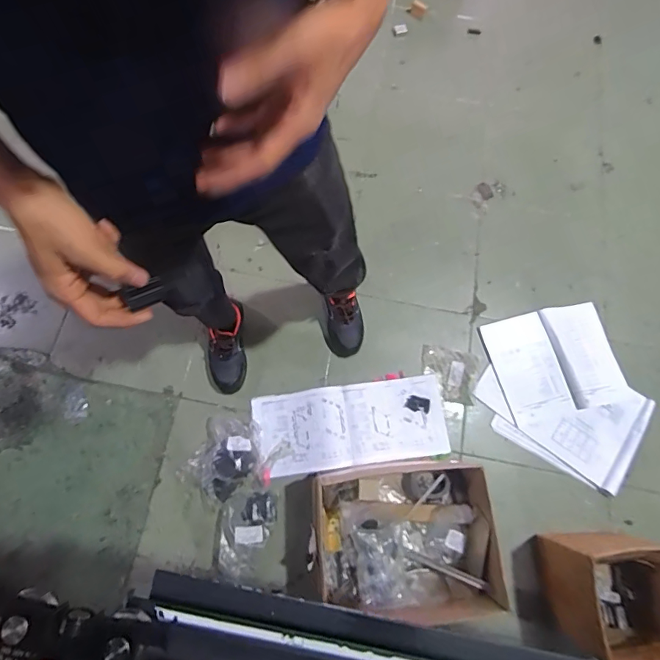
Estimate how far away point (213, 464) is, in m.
1.12
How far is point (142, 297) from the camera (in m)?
0.40
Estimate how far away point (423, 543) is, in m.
0.93
